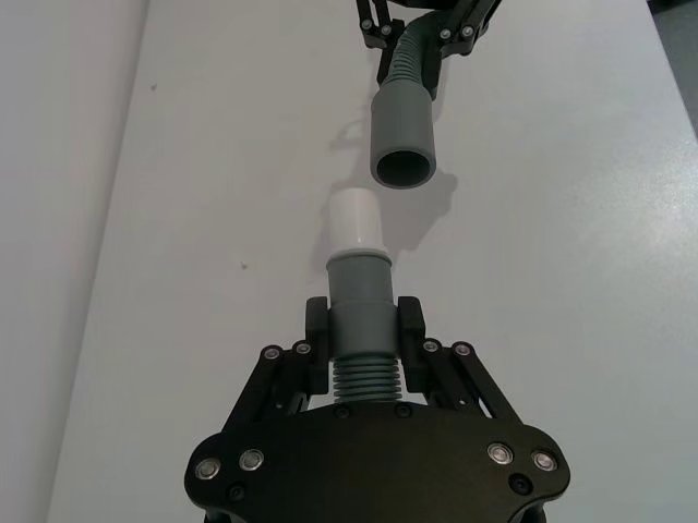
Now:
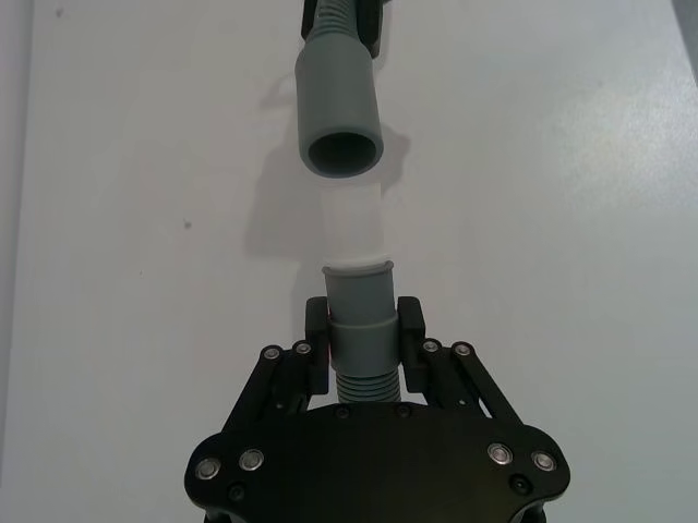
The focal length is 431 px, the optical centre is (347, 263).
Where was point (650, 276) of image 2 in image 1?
[662, 334]
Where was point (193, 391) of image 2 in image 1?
hidden
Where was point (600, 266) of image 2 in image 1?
[614, 322]
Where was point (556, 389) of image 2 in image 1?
[569, 433]
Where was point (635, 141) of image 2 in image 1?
[649, 212]
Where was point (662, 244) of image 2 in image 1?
[674, 306]
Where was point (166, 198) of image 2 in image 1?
[228, 238]
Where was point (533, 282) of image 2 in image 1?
[551, 333]
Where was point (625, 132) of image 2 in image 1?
[639, 203]
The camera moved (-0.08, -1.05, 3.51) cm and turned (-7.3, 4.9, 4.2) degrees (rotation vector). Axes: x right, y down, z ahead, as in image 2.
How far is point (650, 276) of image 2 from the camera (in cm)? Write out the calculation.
In image 1: (662, 334)
Lens distortion: small
With the camera's turn undone = (662, 334) rotated by (7.3, -4.9, -4.2) degrees = (608, 256)
Shift in x = 608 - 650 = -42 px
Pixels from centre = 608 - 347 = 261 px
Depth = (focal length · move right - pixels from centre · move ahead) / shift = (431 · (-0.08) - 261 · 3.51) / (-42) = (-34.48 - 916.11) / (-42) = -950.59 / (-42) = 22.6 cm
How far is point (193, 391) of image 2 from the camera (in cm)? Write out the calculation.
In image 1: hidden, so can't triangulate
Estimated depth ≈ 28.6 cm
